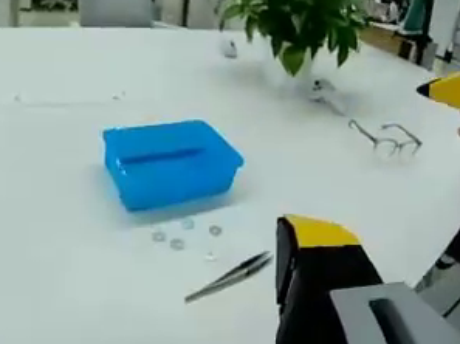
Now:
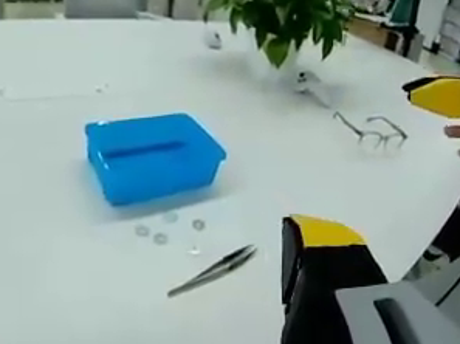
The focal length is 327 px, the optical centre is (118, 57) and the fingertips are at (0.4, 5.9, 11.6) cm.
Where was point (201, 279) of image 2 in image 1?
[219, 284]
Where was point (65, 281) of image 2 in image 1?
[82, 285]
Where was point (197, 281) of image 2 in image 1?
[214, 286]
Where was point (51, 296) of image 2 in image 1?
[68, 300]
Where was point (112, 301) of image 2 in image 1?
[129, 305]
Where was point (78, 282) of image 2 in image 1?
[94, 286]
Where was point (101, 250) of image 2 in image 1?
[118, 255]
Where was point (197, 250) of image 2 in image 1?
[213, 255]
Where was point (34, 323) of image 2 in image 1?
[50, 326]
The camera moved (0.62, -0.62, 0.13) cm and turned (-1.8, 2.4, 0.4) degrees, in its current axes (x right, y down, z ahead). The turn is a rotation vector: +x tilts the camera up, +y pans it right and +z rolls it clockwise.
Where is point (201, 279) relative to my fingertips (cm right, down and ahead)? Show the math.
In image 1: (219, 284)
Lens distortion: too large to triangulate
Depth: about 27.7 cm
Right of the camera: about 8.6 cm
Down from the camera: about 23.1 cm
Offset = (right, down, depth) - fingertips = (8.6, 23.1, 27.7) - (0.4, 5.9, 11.6) = (8.2, 17.2, 16.1) cm
Between the fingers? no
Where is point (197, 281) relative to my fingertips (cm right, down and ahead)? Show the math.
In image 1: (214, 286)
Lens distortion: too large to triangulate
Depth: about 27.5 cm
Right of the camera: about 8.1 cm
Down from the camera: about 23.2 cm
Offset = (right, down, depth) - fingertips = (8.1, 23.2, 27.5) - (0.4, 5.9, 11.6) = (7.7, 17.3, 15.9) cm
Between the fingers? no
